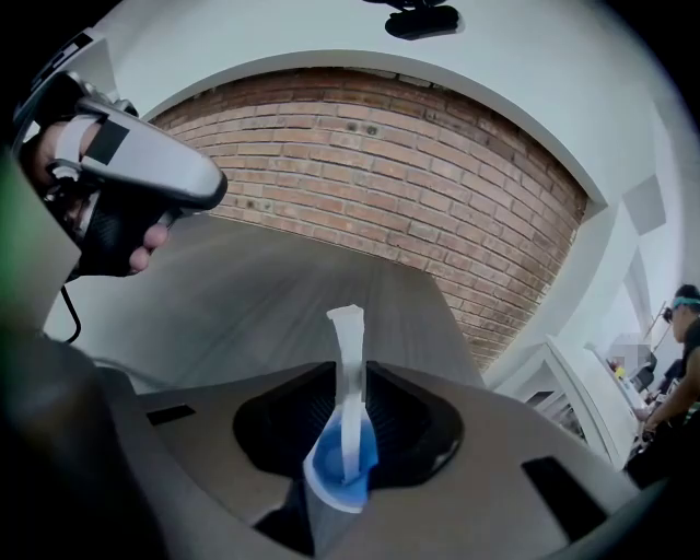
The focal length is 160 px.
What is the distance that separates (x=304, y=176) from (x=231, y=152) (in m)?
0.396

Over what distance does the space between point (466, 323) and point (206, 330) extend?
0.912 metres

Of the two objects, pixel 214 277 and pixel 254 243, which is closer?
pixel 214 277

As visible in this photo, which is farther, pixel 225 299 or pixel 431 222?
pixel 431 222

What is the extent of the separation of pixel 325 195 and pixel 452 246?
19.87 inches

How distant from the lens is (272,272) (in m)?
0.363

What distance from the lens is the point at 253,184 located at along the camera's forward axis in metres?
0.577

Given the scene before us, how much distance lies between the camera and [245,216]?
2.113 ft

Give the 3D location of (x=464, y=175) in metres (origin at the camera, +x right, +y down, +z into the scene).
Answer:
(0.385, -0.354, 0.444)

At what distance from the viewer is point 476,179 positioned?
44.0cm

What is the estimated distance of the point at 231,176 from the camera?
57.2cm

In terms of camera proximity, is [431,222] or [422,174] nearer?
[422,174]

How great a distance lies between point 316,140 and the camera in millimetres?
477

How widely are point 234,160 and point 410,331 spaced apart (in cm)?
90.8

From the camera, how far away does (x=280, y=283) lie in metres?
0.336

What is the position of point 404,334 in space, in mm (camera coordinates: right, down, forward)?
(99, 102, 292)

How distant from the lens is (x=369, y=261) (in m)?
0.564
